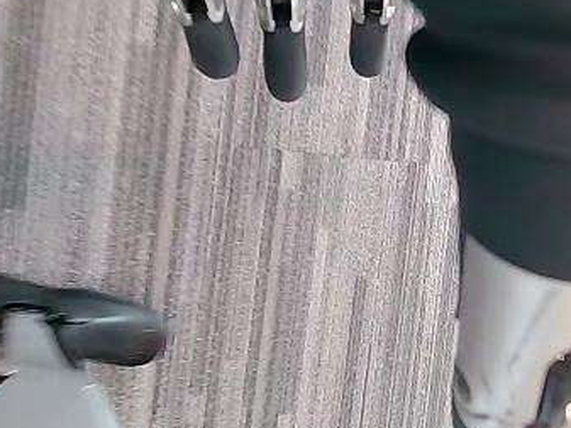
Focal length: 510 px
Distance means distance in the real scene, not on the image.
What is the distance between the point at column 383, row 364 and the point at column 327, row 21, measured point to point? 51.3 cm
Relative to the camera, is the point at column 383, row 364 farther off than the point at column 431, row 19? yes
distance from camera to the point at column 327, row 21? 64.5 cm
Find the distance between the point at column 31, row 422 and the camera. 35.8 cm
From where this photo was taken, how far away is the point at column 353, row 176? 70.3 cm
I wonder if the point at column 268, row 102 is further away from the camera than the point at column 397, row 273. no
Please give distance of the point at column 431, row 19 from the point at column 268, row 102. 58.4 cm
